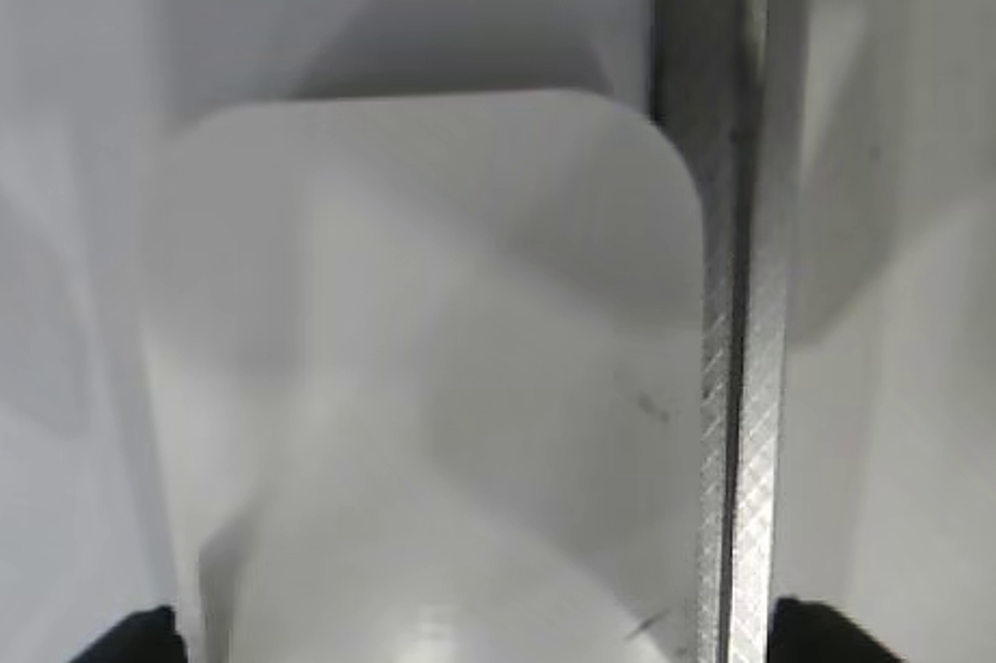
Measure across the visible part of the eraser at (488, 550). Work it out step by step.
Physical size: about 5.9 cm
Endpoints: (180, 550), (692, 550)
Size in pixels = 692 - 180 = 512 px
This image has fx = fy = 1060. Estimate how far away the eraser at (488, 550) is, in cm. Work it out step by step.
Distance from the camera = focal length * physical size / size in pixels = 1060 * 5.9 / 512 = 12.2 cm
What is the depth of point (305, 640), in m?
0.126
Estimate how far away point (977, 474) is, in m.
0.158
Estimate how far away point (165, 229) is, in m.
0.111
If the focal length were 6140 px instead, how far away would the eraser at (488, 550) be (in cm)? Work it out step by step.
Distance from the camera = focal length * physical size / size in pixels = 6140 * 5.9 / 512 = 70.8 cm
